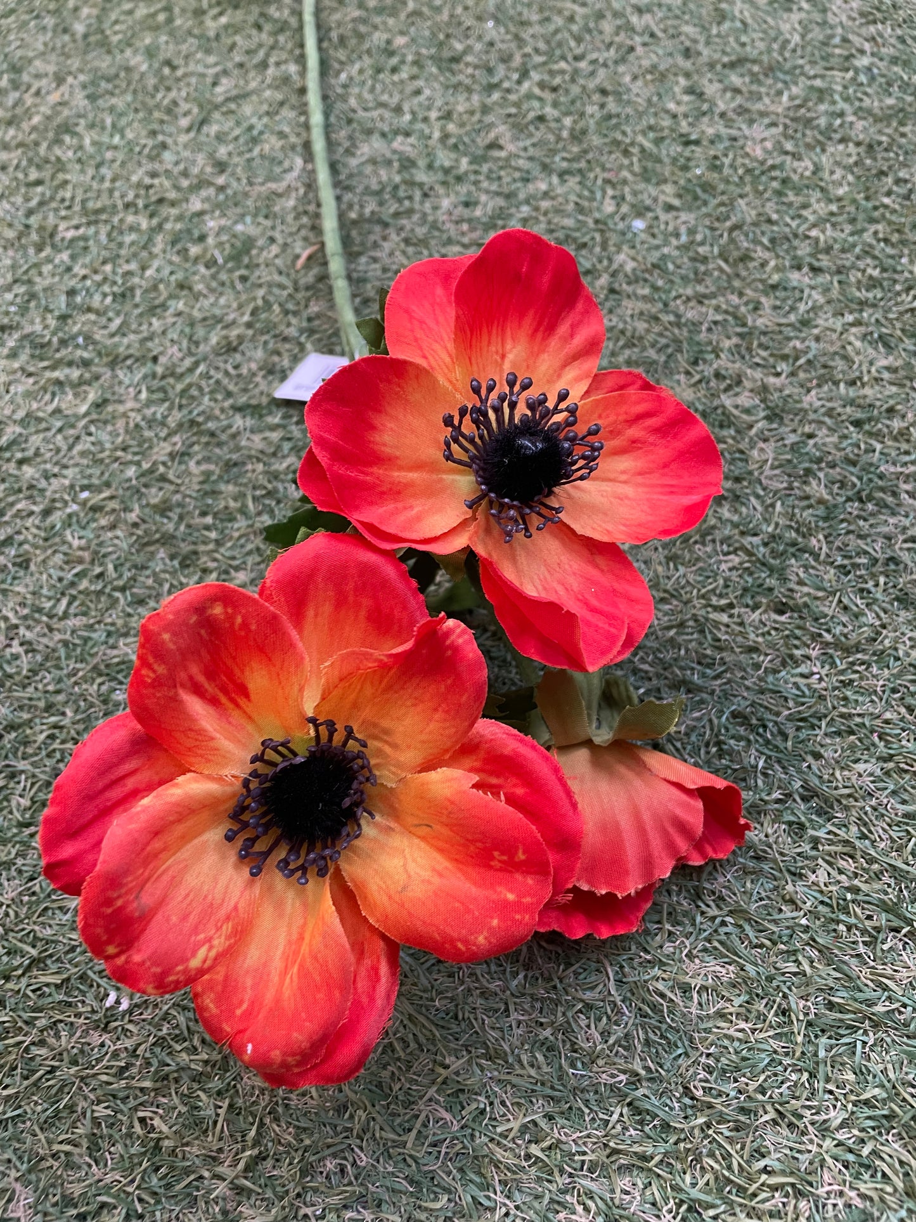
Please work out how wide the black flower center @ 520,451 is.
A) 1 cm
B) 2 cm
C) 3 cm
C
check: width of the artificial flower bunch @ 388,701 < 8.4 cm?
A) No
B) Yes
A
